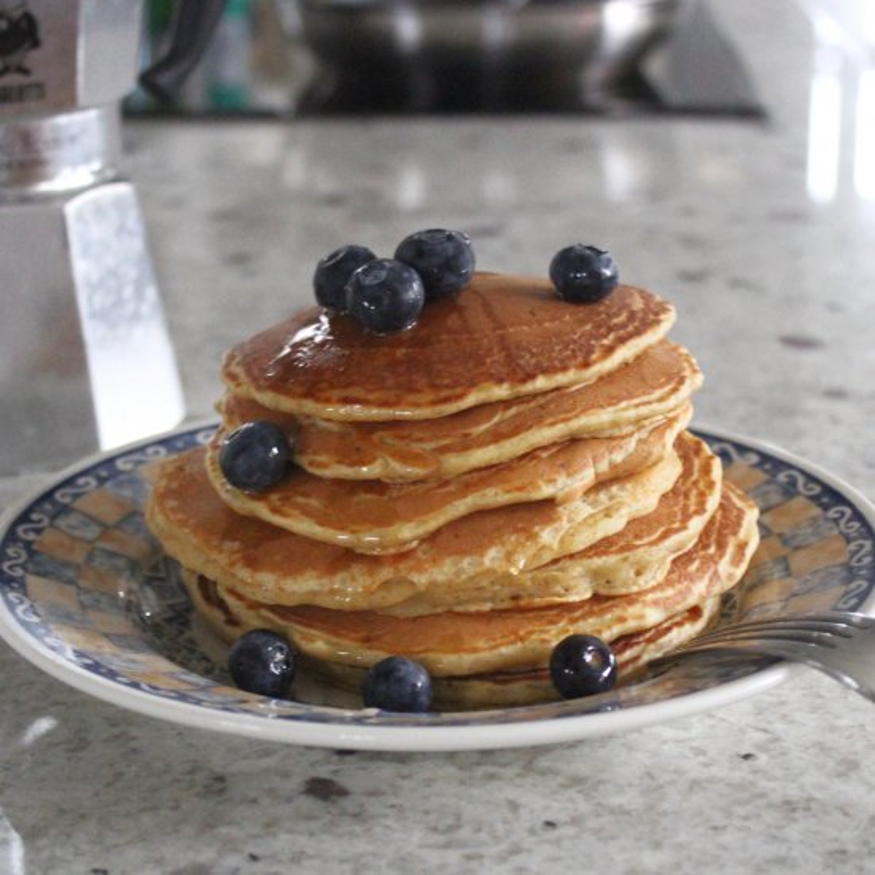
Question: I want to know how far the golden brown pancake near (505, 627) is from the camera.
1) 83.5 centimeters
2) 50.7 centimeters
Answer: 2)

Question: What's the z-distance of the blueberry near (438, 260) from the camera?
1) 11.8 centimeters
2) 52.7 centimeters
3) 24.9 centimeters
Answer: 2)

Question: Between the blueberry near (438, 260) and the golden brown pancake near (505, 627), how far is it?
1) 5.8 centimeters
2) 8.5 centimeters
Answer: 2)

Question: Less than 30 centimeters between the lens and the stack of pancakes?
1) No
2) Yes
Answer: 1)

